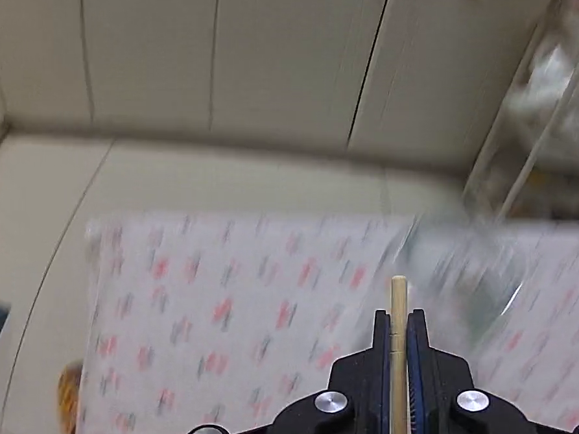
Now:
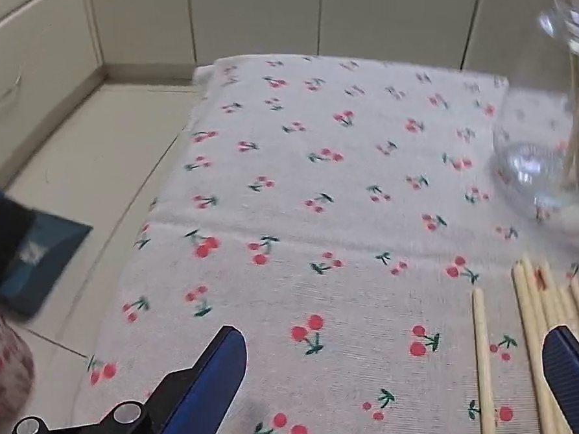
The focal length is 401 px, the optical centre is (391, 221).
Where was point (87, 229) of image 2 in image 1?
[7, 310]
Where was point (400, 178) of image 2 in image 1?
[276, 379]
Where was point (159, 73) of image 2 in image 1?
[59, 125]
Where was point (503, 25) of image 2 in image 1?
[397, 78]
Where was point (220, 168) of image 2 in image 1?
[130, 381]
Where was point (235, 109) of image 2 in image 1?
[128, 307]
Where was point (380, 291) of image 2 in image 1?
out of view
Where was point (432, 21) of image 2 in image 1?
[325, 75]
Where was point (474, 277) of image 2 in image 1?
out of view
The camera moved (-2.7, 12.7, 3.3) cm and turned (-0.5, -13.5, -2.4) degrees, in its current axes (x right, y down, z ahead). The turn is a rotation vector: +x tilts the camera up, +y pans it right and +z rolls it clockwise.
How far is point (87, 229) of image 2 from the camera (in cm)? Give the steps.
Match in image 1: (7, 310)
Lens distortion: too large to triangulate
Depth by eye ~ 66.0 cm
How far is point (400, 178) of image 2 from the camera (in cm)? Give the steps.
Match in image 1: (276, 379)
Lens distortion: too large to triangulate
Depth by eye ~ 22.7 cm
